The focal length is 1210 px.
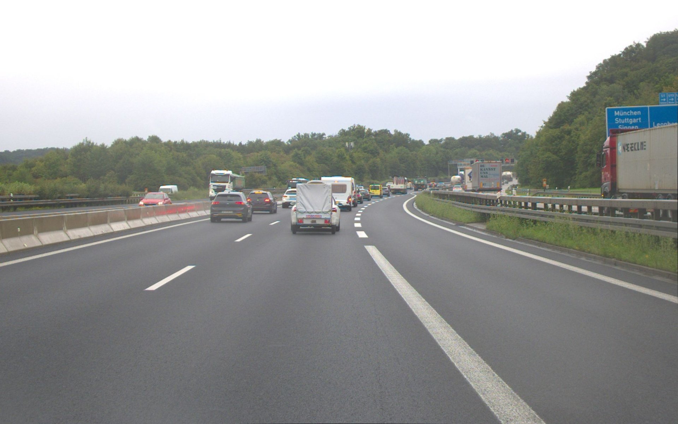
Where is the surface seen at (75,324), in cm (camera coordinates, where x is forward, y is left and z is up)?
(1381, 298, -132)

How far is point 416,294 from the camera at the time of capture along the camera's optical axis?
1784 centimetres

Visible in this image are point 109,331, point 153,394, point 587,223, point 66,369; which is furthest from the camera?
point 587,223

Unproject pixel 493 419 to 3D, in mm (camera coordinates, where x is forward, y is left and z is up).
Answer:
(8129, -1052, -1410)

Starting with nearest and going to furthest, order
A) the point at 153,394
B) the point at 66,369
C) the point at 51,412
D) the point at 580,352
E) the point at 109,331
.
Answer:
1. the point at 51,412
2. the point at 153,394
3. the point at 66,369
4. the point at 580,352
5. the point at 109,331

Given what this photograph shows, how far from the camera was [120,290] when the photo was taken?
19.0 metres

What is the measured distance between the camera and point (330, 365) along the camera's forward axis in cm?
1076

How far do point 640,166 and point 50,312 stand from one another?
132 ft

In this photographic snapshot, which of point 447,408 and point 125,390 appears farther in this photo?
point 125,390

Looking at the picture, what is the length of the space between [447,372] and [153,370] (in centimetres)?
252

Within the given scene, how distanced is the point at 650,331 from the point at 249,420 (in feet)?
21.7

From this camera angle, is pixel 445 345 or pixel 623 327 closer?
pixel 445 345

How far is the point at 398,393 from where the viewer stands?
9211 millimetres

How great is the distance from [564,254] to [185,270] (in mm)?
10363

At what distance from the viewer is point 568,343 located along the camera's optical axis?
40.1ft

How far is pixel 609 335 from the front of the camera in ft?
42.0

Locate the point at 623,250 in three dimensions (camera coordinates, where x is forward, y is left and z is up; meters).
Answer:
(26.48, -6.27, -0.93)

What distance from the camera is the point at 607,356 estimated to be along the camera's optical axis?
11254mm

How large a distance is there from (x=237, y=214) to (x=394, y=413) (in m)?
48.3

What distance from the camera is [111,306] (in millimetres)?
15897

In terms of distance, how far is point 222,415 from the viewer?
819 cm

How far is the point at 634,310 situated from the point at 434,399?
23.6 ft

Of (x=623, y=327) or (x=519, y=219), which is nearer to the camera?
(x=623, y=327)
